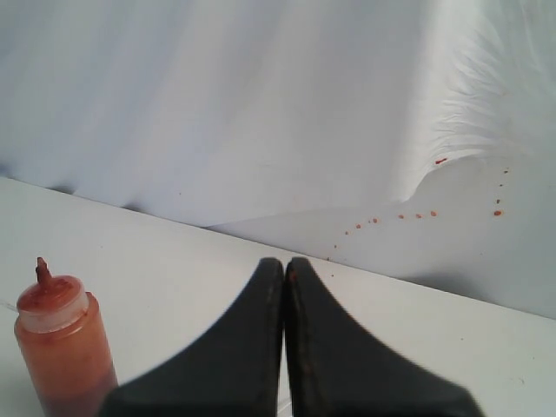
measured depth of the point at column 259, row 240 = 0.78 m
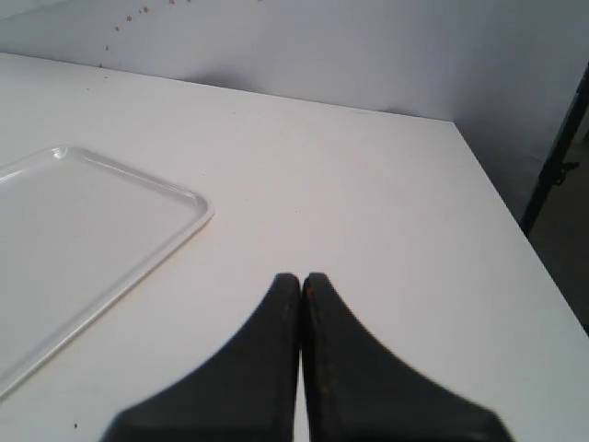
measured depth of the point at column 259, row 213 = 0.45 m
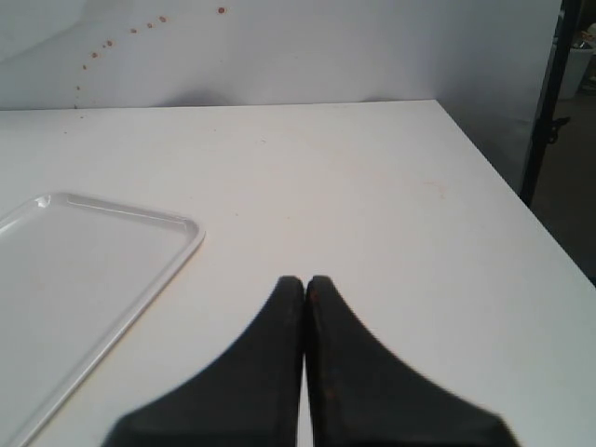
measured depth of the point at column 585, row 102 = 2.94 m
